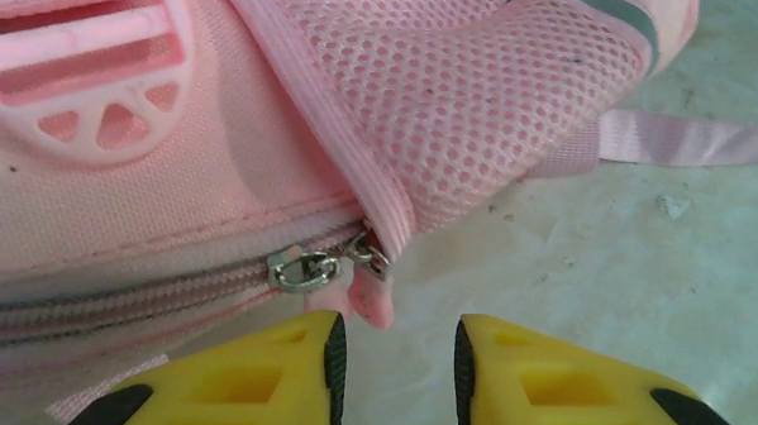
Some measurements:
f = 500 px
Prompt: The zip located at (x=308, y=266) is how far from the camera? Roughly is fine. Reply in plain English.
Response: 104 mm or so.

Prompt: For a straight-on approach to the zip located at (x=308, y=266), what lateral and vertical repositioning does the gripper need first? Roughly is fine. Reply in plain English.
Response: Shift it 21 mm left and 5 mm up.

